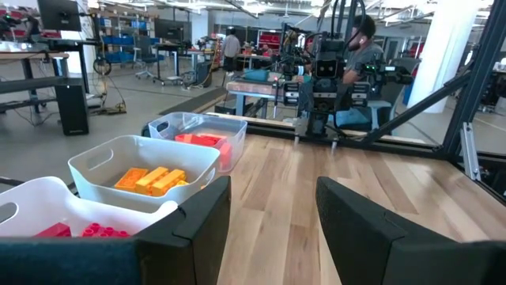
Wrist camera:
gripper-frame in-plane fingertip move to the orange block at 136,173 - left 0.217 m, down 0.142 m
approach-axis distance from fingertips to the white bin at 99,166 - 0.277 m
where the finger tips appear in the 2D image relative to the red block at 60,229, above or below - above
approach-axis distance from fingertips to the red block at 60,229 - 0.138 m
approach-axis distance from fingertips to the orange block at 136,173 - 0.301 m
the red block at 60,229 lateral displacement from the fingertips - left 0.230 m
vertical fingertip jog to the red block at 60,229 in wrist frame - down 0.132 m
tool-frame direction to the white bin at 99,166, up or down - down
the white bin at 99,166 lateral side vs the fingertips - left
